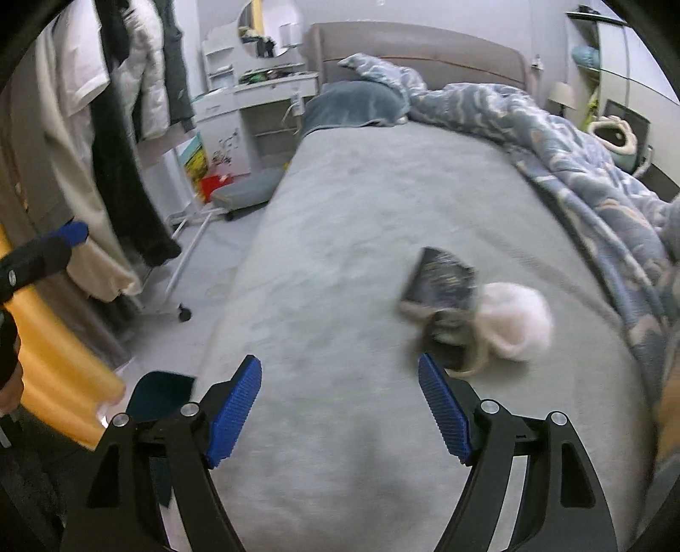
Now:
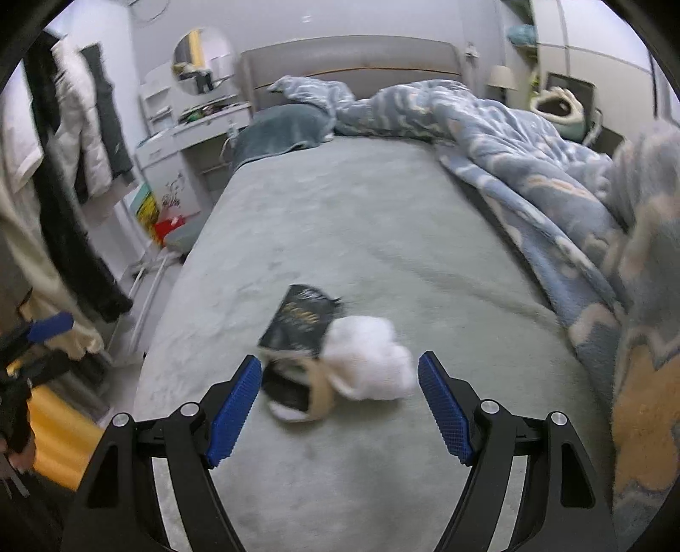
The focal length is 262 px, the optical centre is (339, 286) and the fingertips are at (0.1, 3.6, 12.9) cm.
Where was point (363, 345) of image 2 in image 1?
[528, 307]
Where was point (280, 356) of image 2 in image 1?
[427, 312]
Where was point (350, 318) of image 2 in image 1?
[502, 284]
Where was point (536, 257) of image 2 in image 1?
[608, 268]
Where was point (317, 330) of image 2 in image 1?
[459, 293]
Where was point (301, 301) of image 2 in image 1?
[440, 264]
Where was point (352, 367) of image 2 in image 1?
[519, 325]
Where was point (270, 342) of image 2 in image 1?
[419, 297]
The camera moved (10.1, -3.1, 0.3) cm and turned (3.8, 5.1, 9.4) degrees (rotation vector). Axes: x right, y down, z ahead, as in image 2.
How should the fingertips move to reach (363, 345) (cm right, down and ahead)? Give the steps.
Same point in image 1: (528, 307)
Lens distortion: too large to triangulate
Depth: about 15.0 cm
Right of the camera = (x - centre x) * depth / focal length = (363 - 339) * 15.0 / 262 = 1.4 cm
Down from the camera = (y - centre y) * depth / focal length = (345 - 286) * 15.0 / 262 = 3.4 cm
Offset = (right, down, depth) - fingertips = (1.4, 3.4, 15.0) - (0.1, 3.6, 12.9) = (1.3, -0.2, 2.1) cm
Between the fingers? no
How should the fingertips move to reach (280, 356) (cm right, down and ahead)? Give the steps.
Same point in image 1: (427, 312)
Lens distortion: small
Without the rotation = (427, 312) rotated by (-3.8, -5.1, -9.4) degrees = (407, 316)
Shift in x = 407 - 280 = 127 px
Pixels from centre = 407 - 339 = 68 px
Depth = (focal length * move right - pixels from centre * move ahead) / shift = (262 * 10.1 - 68 * 0.3) / 127 = (2646.2 - 20.4) / 127 = 2625.8 / 127 = 20.7 cm
Right of the camera: about -4.9 cm
Down from the camera: about 5.8 cm
Offset = (right, down, depth) - fingertips = (-4.9, 5.8, 20.7) - (0.1, 3.6, 12.9) = (-5.0, 2.2, 7.8) cm
Between the fingers? no
